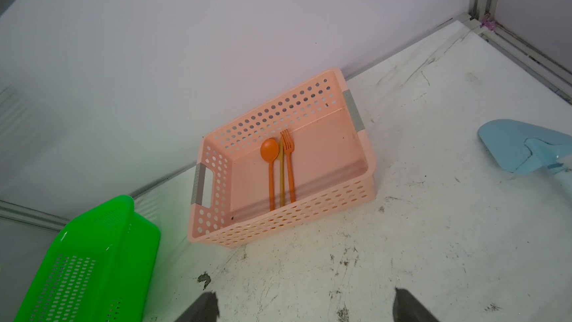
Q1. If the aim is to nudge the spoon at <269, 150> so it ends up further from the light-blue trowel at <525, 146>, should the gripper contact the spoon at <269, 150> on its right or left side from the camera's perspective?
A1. right

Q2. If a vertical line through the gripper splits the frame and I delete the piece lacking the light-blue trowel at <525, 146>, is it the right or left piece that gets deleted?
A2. left

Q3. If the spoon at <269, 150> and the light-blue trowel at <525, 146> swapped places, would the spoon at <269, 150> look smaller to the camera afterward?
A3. no

